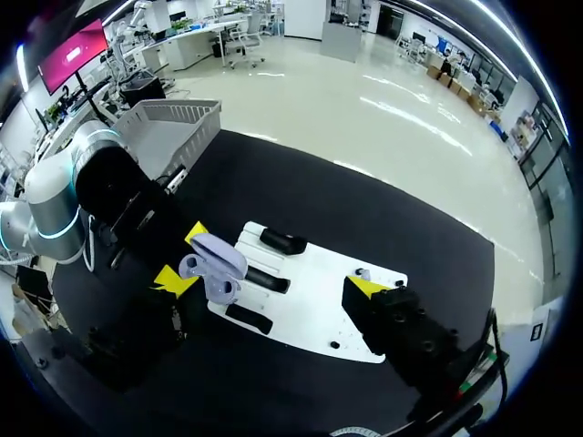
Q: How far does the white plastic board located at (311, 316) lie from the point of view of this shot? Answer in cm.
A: 24.8
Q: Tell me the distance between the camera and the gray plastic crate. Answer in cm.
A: 43.5
